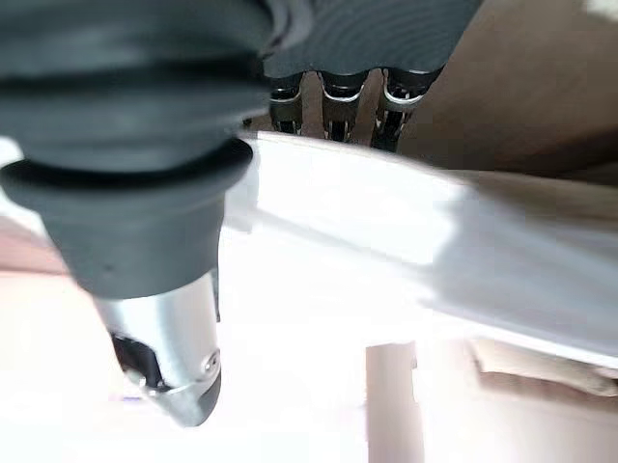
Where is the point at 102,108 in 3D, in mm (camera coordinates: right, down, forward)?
(-61, -44, 98)

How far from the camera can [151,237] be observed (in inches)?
5.24

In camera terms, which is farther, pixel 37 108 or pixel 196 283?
pixel 196 283

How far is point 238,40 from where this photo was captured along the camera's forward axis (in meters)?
0.11

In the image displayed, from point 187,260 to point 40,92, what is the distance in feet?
0.26

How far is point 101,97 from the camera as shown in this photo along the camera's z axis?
3.79 inches

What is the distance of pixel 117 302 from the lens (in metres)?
0.15

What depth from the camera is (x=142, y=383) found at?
179 millimetres

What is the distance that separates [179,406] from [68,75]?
18.8 centimetres

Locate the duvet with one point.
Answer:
[385,241]

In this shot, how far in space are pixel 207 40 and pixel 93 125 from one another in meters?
0.05

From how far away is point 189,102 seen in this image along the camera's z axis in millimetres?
108

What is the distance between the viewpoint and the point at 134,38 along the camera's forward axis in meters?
0.09

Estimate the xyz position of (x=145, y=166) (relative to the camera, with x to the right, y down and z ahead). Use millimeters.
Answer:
(-57, -31, 118)

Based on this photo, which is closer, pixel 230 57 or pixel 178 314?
pixel 230 57

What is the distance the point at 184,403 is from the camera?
198mm

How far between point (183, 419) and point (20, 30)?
220 mm
